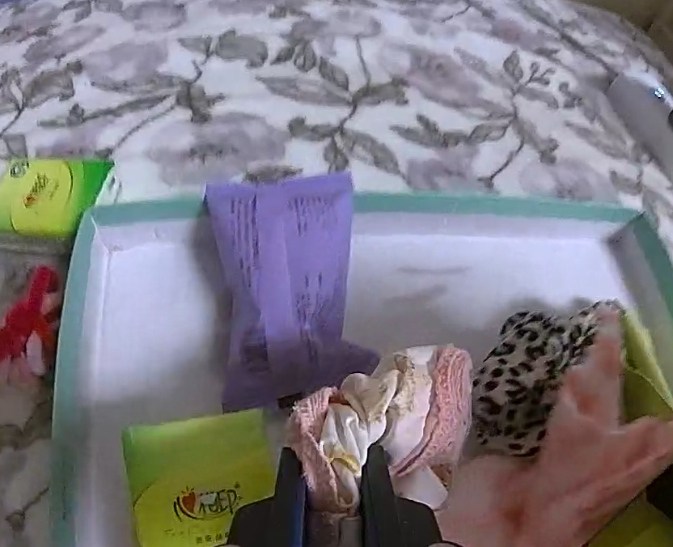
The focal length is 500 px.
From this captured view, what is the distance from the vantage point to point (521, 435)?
0.561 ft

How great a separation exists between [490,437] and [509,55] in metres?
0.318

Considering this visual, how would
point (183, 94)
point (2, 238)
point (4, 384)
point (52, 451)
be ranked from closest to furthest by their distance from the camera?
point (52, 451) < point (4, 384) < point (2, 238) < point (183, 94)

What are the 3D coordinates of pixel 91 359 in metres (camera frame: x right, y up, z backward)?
(-0.104, -0.034, -0.189)

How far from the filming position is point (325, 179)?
0.707 ft

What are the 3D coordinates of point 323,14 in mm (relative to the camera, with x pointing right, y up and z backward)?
(-9, 205, -355)

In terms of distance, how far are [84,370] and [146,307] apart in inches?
1.57

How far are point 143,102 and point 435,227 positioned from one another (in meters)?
0.193

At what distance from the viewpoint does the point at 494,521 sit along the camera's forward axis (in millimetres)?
152

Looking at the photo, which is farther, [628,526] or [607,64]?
[607,64]

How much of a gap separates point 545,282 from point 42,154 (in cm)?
29.2

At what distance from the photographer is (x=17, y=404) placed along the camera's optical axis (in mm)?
178

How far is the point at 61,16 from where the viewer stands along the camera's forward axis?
341mm

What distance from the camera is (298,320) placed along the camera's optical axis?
17.6 centimetres

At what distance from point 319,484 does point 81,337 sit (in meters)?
0.132

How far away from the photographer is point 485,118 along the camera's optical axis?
1.029 feet

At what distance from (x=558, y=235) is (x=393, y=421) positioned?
7.34 inches

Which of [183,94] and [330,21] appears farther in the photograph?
[330,21]

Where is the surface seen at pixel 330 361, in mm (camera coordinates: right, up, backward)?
(-2, -32, -180)

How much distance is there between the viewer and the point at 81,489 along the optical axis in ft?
0.513

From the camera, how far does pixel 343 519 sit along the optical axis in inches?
4.06

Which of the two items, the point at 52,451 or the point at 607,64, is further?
the point at 607,64

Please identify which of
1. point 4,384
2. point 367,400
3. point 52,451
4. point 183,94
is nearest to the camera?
point 367,400
